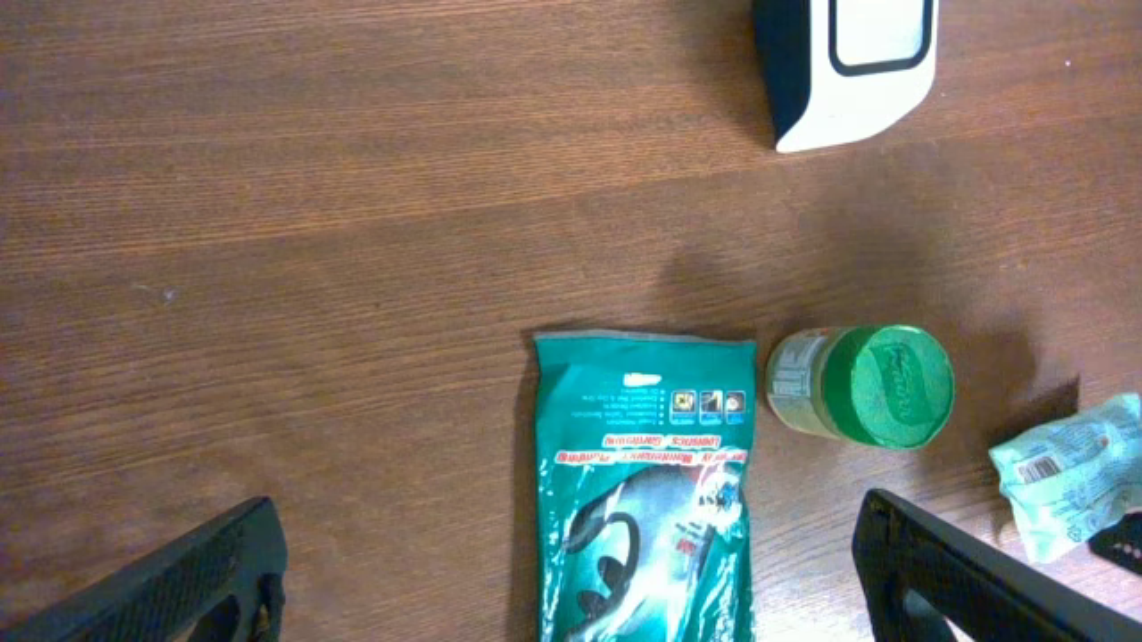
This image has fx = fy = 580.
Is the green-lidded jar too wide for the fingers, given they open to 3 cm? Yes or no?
yes
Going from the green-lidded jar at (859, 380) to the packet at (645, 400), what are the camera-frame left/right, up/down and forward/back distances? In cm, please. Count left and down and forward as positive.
(+10.7, +1.5, +4.0)
